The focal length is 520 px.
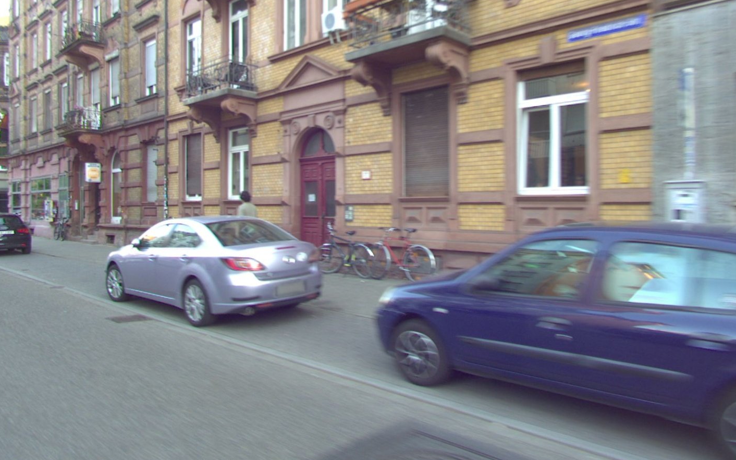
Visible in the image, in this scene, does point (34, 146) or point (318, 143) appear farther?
point (34, 146)

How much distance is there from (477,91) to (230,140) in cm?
825

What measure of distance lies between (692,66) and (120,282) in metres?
9.17

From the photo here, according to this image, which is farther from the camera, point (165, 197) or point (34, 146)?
point (34, 146)

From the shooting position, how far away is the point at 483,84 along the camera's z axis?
931cm

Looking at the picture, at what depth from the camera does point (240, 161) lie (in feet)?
50.4

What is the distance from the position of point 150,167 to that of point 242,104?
7.01 m

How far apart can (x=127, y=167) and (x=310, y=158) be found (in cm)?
973

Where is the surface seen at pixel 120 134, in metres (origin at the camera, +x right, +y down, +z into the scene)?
(-9.50, -3.54, 19.27)

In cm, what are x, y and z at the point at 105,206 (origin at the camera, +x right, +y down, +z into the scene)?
(-1069, -93, 2058)

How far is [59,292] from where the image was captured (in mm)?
10137

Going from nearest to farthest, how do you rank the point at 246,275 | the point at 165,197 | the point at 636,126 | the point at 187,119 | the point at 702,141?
the point at 246,275
the point at 702,141
the point at 636,126
the point at 187,119
the point at 165,197

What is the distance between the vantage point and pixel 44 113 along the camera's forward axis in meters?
26.0

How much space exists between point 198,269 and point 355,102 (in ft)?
19.1

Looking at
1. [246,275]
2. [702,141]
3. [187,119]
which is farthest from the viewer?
[187,119]

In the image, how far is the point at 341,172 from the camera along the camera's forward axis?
11.7 metres

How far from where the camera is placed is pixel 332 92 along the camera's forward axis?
11.8 metres

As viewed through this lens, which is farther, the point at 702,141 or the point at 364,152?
the point at 364,152

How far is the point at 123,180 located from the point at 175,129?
4.15m

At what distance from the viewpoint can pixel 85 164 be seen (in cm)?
2163

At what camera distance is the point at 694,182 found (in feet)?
23.8

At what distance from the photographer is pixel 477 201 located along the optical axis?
9411mm

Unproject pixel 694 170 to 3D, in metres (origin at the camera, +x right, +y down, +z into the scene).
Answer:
(4.37, -0.79, 7.21)
